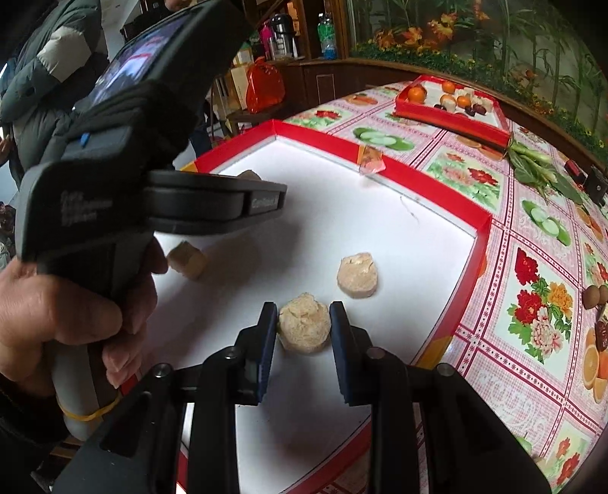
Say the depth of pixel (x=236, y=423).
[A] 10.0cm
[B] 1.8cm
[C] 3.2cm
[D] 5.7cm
A
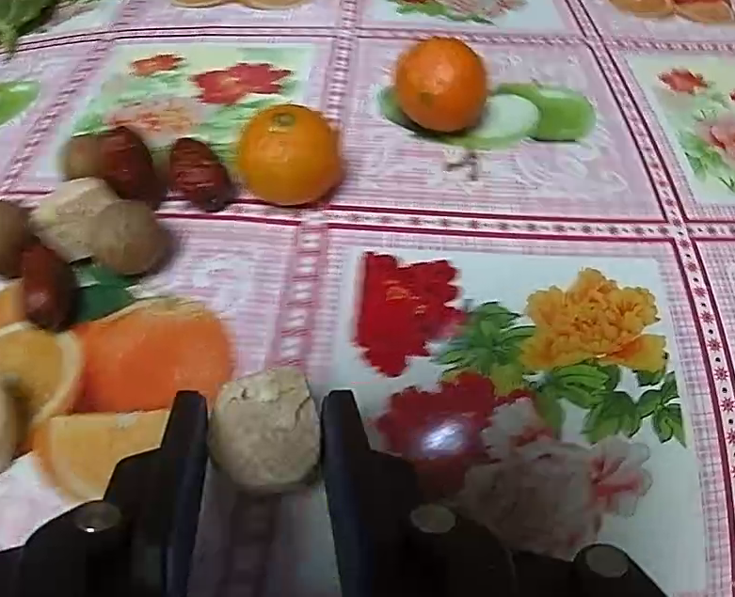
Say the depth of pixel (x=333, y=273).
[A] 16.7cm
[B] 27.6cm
A
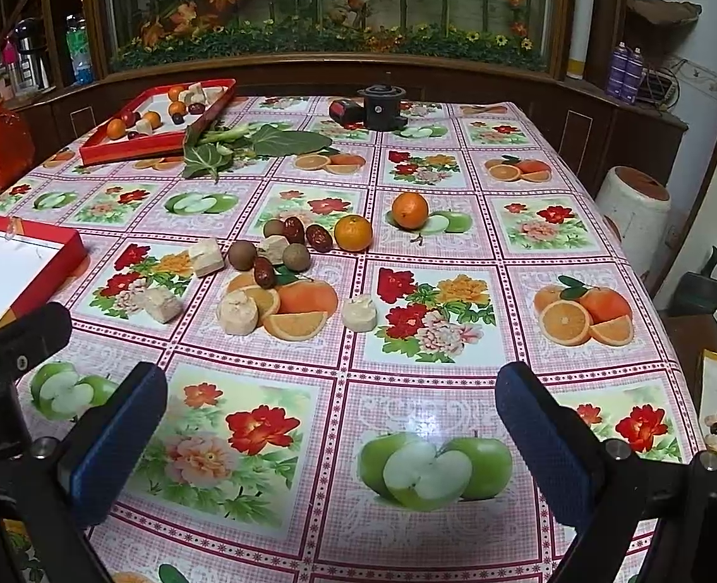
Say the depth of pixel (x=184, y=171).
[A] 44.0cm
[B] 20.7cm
A
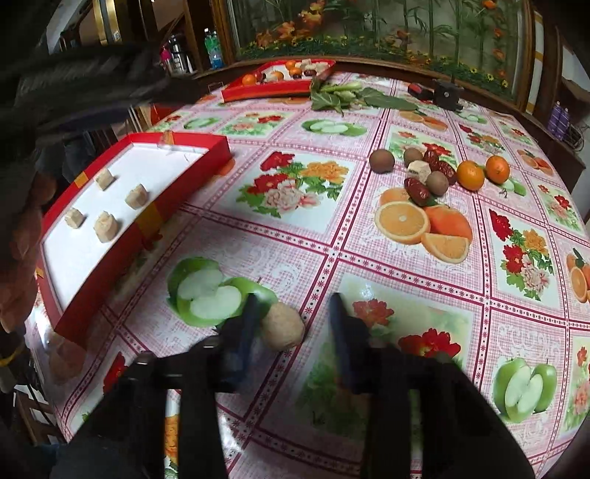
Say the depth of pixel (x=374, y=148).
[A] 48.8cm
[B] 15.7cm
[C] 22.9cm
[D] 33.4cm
C
